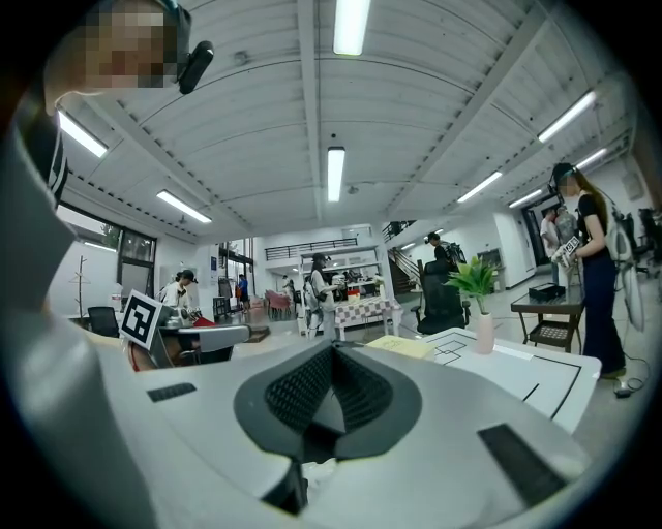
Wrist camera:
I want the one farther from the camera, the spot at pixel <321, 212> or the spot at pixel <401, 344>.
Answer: The spot at pixel <321, 212>
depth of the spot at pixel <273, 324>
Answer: ~15.1 feet
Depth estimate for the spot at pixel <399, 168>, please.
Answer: ~8.2 feet
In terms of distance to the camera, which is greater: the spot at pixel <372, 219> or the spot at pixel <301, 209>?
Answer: The spot at pixel <372, 219>
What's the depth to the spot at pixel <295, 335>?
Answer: ~11.7 feet
